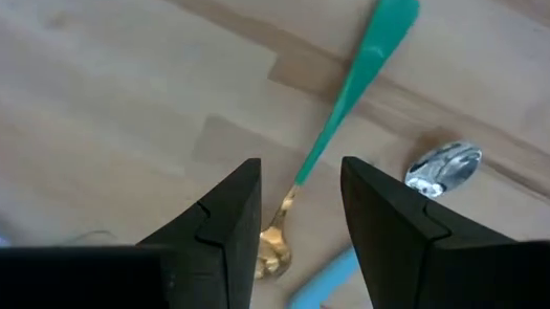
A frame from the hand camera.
Operator: Panning which way, left or right, would be sensible if you want the spoon located at (x=446, y=167) centred in the shot?
Robot: right
Operator: Which way should the spoon located at (x=446, y=167) be pushed to move it toward the nearest side edge of the photo, right or left?
Robot: right
Operator: If the teal handle located at (x=397, y=8) were nudged away from the picture's centre line, which way would it travel, right or left?
Robot: right
Operator: Assuming grippers parked at each side edge of the image and the closer one picks things up, will the right gripper pick up the teal handle located at (x=397, y=8)?
Robot: yes
